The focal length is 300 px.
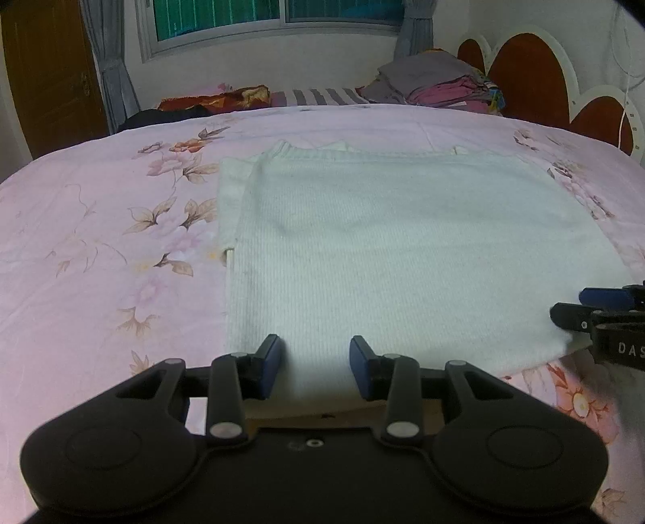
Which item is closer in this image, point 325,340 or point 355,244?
point 325,340

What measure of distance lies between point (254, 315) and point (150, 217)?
16.8cm

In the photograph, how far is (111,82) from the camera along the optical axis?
122.4 cm

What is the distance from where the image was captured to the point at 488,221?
236 millimetres

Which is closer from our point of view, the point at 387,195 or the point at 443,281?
the point at 443,281

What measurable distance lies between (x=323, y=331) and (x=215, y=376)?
0.084 metres

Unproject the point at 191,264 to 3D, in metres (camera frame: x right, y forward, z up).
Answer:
(-0.091, 0.209, 0.006)

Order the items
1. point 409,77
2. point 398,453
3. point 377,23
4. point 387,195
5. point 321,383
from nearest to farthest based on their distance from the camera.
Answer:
point 398,453
point 321,383
point 387,195
point 409,77
point 377,23

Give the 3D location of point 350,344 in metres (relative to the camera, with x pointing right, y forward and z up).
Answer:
(0.019, 0.159, -0.039)

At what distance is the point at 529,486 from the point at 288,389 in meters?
0.123

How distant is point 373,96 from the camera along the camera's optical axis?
1.459 meters

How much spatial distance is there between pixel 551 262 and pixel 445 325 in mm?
142

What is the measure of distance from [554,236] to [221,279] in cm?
30.9

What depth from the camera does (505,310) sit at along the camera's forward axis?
175mm

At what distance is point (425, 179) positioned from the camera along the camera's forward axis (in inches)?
11.03

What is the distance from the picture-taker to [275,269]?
0.647ft

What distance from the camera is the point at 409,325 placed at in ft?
0.550

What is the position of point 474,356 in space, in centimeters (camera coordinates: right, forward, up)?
(9.3, 15.3, -4.9)

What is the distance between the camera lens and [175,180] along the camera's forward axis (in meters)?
0.297

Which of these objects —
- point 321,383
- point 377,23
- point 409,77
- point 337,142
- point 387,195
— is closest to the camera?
point 321,383

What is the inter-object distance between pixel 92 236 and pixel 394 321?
0.286 m

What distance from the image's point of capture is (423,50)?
4.782ft
